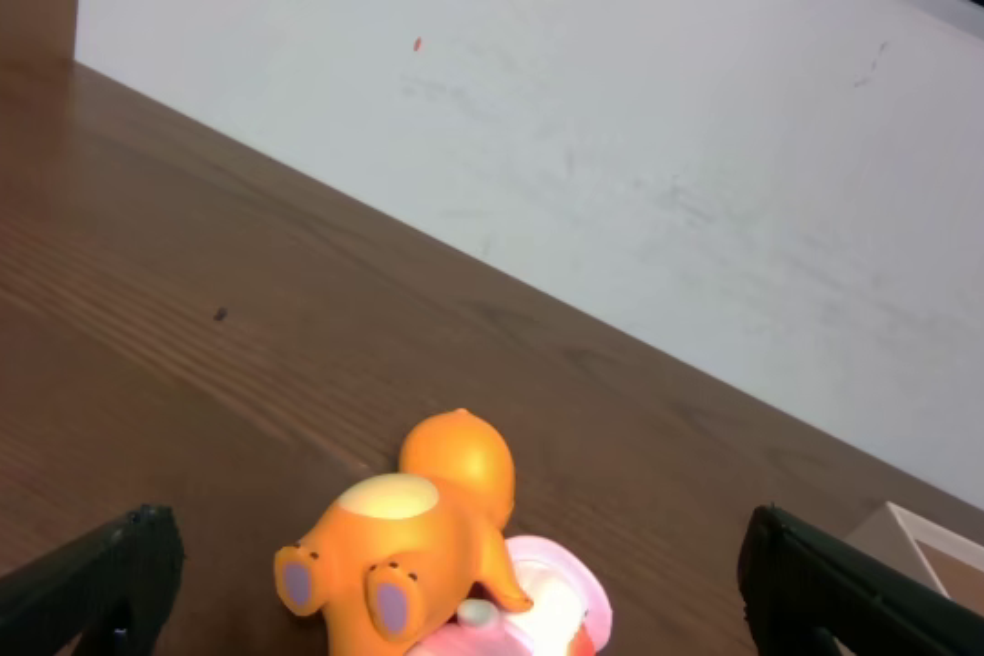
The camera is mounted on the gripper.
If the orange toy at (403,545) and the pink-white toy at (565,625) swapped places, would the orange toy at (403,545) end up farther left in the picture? no
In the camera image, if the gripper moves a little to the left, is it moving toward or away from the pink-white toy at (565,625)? away from
